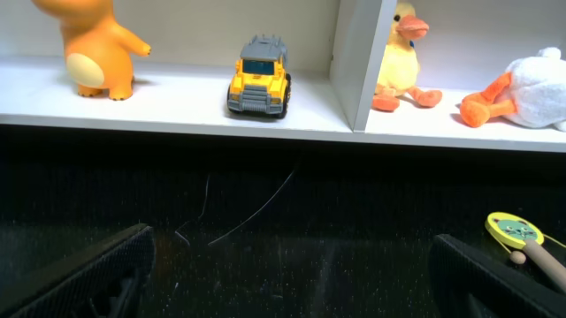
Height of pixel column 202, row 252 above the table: 0.0 in
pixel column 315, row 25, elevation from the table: 6.1 in
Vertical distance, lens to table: 9.1 in
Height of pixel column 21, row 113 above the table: 3.5 in
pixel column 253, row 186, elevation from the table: 0.0 in
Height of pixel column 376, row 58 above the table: 6.4 in
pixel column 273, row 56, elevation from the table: 6.0 in
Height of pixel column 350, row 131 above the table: 3.4 in
